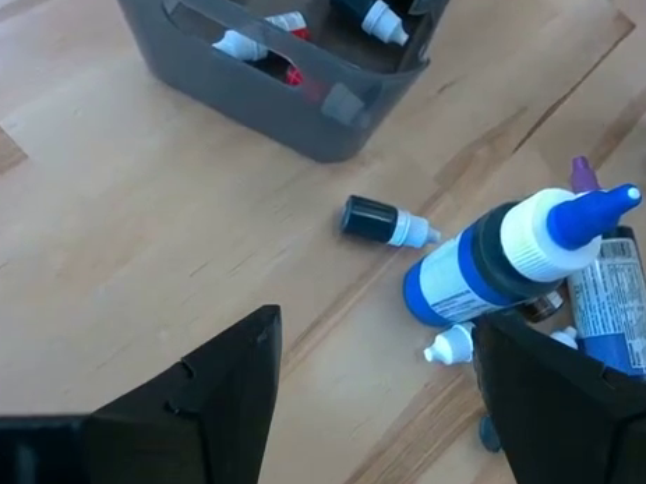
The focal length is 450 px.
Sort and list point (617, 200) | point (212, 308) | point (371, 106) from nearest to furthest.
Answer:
1. point (617, 200)
2. point (371, 106)
3. point (212, 308)

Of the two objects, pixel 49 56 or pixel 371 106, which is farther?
pixel 49 56

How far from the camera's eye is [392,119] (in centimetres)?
25.9

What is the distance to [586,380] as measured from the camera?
68 mm

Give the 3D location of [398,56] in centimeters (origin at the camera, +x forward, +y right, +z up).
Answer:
(27.1, 4.5, 11.1)

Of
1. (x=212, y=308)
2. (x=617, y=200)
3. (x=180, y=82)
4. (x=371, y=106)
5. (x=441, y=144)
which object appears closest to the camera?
(x=617, y=200)

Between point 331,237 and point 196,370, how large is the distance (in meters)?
0.159

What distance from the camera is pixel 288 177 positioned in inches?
9.11

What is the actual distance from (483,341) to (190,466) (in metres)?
0.068

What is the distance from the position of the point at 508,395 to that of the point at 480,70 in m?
0.255

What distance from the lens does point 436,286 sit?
191 millimetres

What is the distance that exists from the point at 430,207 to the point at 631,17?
26.2 centimetres

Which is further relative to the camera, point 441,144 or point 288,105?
point 441,144

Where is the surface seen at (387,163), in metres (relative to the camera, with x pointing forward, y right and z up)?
(0.248, 0.035, 0.043)

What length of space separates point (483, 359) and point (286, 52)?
5.01 inches

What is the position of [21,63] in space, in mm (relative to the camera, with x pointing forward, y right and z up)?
(220, -144, 85)

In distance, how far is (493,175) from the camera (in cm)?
26.2

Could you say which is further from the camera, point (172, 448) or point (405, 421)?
point (405, 421)

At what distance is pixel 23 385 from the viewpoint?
0.581 feet

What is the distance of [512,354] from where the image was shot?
0.085 meters

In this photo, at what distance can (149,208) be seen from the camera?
0.692 ft

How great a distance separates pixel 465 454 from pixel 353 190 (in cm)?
13.9

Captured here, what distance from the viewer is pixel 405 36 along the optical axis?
0.876ft
